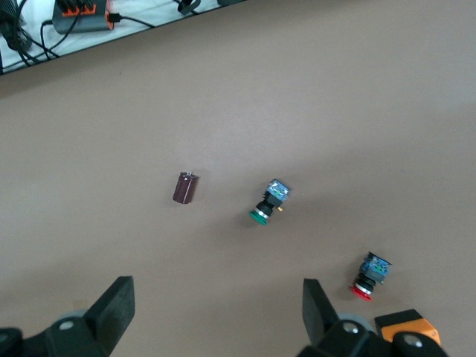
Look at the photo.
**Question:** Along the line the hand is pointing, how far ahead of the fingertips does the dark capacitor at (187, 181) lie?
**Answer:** 34.3 cm

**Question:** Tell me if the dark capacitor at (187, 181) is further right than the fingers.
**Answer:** no

